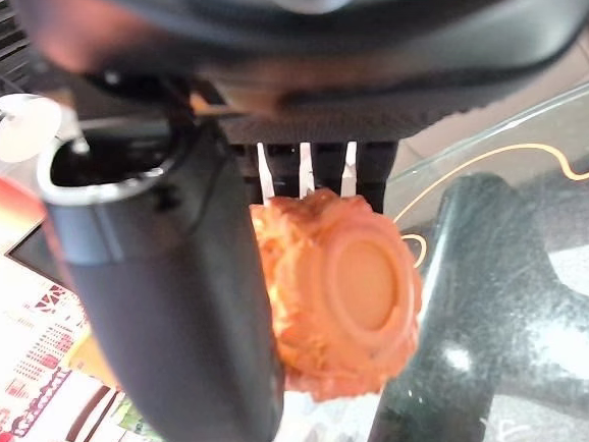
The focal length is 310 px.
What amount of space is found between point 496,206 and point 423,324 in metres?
0.128

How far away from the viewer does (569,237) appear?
21.0cm

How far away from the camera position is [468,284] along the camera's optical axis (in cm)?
25.8

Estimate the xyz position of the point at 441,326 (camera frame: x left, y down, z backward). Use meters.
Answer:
(-0.122, 0.087, -0.254)

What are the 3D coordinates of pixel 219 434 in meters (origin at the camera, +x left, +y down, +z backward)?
(0.017, 0.048, -0.069)

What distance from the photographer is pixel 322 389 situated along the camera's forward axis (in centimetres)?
9.0

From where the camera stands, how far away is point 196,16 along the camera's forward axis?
0.142ft

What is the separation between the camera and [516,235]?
24.7 cm

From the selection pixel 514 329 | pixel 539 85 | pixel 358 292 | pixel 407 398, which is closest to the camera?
pixel 358 292

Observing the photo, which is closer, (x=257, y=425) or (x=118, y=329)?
(x=118, y=329)

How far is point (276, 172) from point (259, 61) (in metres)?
0.088

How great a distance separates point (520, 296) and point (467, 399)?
0.261ft

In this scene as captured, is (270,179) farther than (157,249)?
Yes

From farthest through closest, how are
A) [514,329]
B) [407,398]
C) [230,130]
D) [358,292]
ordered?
1. [407,398]
2. [514,329]
3. [358,292]
4. [230,130]

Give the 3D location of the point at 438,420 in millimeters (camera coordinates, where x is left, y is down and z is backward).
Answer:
(-99, 137, -210)

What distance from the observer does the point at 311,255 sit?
93mm

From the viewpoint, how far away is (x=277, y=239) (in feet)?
0.321

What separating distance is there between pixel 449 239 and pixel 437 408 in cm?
15.7

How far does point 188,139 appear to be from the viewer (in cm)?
5.1

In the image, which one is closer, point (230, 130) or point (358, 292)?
point (230, 130)

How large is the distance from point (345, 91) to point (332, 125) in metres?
0.019

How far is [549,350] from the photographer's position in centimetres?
18.0
